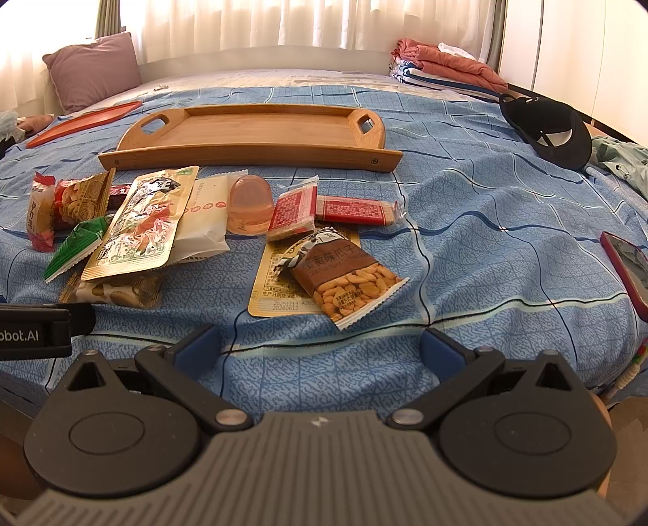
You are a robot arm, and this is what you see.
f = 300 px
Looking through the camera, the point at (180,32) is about 48.8 in away.
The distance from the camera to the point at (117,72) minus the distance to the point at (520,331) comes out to 38.5 in.
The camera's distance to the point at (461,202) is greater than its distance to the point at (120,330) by 5.4 in.
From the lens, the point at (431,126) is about 20.4 in away.
